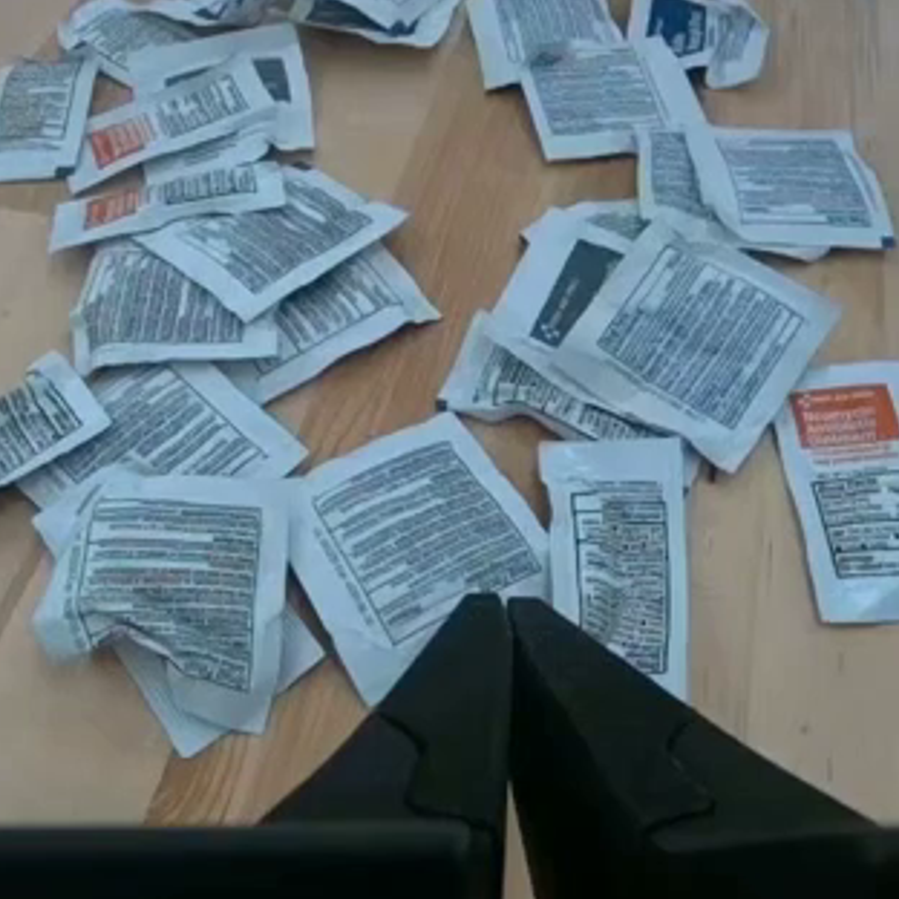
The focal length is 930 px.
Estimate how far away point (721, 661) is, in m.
0.182
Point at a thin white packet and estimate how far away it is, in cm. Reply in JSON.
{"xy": [609, 479], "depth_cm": 20.2}
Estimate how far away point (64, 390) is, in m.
0.214
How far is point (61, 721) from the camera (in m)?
0.178
